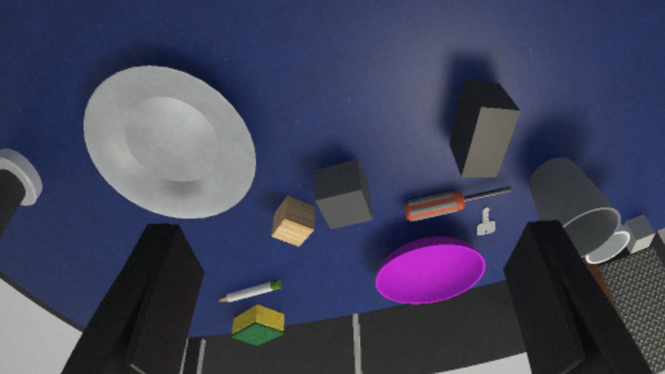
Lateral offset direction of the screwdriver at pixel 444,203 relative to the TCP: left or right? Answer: right
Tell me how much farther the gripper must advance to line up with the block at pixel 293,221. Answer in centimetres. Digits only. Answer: 18.1
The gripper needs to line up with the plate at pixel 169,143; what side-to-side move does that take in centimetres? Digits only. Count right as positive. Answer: -18.3
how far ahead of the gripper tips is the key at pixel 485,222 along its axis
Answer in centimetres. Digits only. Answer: 22.0
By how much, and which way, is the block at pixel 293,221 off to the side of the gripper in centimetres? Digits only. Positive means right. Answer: -6.3
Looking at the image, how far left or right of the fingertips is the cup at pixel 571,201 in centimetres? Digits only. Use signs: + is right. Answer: 21.2
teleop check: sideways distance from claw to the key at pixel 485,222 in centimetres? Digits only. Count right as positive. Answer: 16.5
